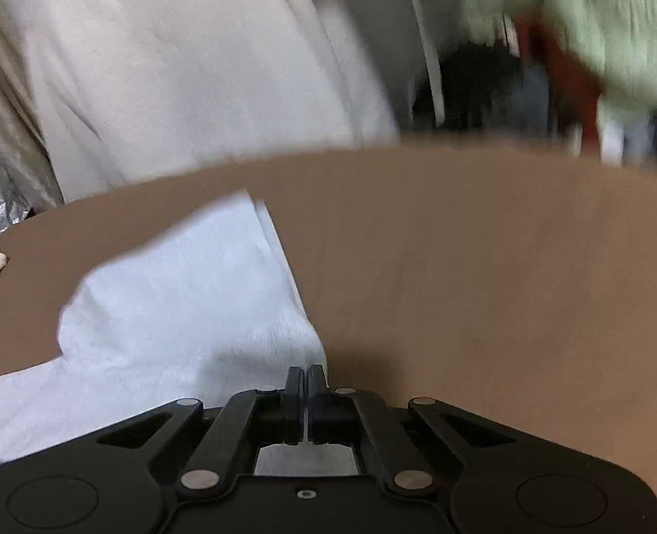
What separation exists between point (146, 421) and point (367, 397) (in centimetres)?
5.9

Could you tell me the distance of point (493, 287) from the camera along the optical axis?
0.21 metres

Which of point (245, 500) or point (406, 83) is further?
point (406, 83)

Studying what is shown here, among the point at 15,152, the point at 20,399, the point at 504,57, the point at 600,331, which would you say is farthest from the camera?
the point at 15,152

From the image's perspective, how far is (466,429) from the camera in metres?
0.08

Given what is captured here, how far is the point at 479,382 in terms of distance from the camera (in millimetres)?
175

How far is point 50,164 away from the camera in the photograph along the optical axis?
39.12 inches

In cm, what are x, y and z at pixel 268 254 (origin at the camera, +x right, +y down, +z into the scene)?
(-4.5, -1.0, 26.7)

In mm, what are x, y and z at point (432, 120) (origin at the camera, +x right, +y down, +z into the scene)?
(222, -312, 693)

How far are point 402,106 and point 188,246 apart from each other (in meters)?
0.62

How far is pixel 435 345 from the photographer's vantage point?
7.79 inches

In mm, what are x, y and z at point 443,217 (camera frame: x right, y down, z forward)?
(86, -38, 256)

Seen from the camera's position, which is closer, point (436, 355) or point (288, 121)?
point (436, 355)

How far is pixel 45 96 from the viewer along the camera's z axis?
1.972 ft

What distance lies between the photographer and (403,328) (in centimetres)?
21.0

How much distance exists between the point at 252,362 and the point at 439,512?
0.572 ft

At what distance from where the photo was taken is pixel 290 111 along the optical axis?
53.3 cm

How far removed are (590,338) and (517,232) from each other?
9.4cm

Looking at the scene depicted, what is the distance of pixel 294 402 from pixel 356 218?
0.20 meters

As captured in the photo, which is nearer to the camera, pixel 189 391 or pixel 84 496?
pixel 84 496

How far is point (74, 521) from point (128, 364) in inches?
8.81

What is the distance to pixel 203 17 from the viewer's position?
1.452ft

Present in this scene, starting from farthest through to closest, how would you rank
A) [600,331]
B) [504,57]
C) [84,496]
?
[504,57]
[600,331]
[84,496]
